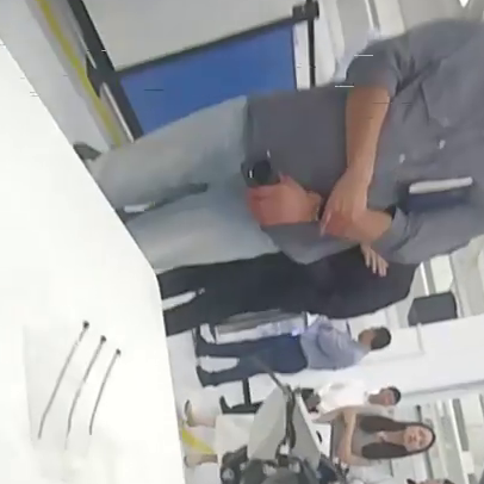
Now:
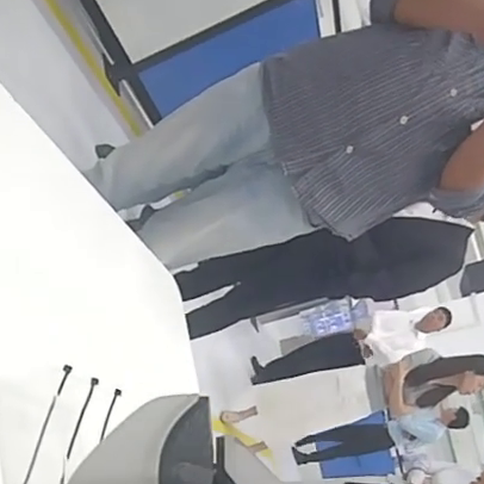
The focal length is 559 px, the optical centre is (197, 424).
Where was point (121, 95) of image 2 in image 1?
[100, 97]
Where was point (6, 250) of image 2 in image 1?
[38, 225]
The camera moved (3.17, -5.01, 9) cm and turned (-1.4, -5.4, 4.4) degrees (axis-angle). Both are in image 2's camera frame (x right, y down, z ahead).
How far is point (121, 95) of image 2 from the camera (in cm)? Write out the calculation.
In image 1: (100, 97)
Lens distortion: too large to triangulate
Estimated depth ≈ 243.0 cm
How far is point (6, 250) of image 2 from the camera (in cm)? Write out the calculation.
In image 1: (38, 225)
Lens distortion: small
Corrected for the turn = (38, 225) rotated by (1.4, 5.4, -4.4) degrees = (78, 225)
Parallax in x = 78 − 6 = 72 px
Pixels from centre = 78 − 197 = -119 px
Depth = (focal length × move right − pixels from centre × move ahead) / parallax = (559 × 3.17 − (-119) × 9) / 72 = (1772.03 − (-1071)) / 72 = 2843.03 / 72 = 39.5 cm
